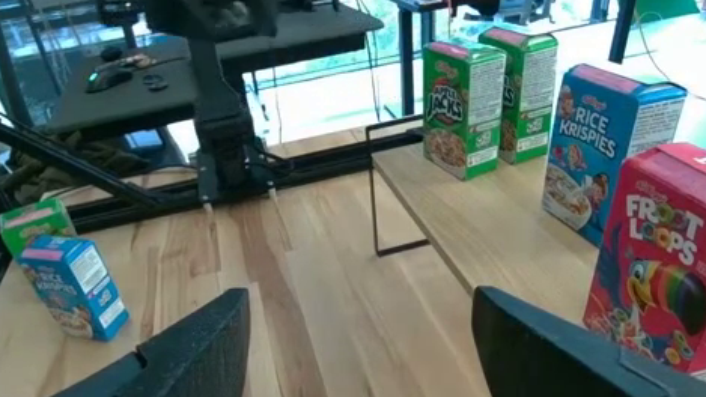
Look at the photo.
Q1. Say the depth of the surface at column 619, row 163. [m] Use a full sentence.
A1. Looking through the camera, the surface at column 619, row 163 is about 0.355 m away.

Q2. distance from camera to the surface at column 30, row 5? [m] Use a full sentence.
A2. The distance from the camera to the surface at column 30, row 5 is 1.539 m.

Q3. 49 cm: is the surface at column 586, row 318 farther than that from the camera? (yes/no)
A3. no

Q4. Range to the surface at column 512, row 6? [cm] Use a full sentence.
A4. In this image, the depth of the surface at column 512, row 6 is roughly 313.8 cm.

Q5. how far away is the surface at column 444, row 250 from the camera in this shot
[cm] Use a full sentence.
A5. Relative to the camera, the surface at column 444, row 250 sits at a depth of 41.0 cm.

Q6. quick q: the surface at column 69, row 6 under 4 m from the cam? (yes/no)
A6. yes

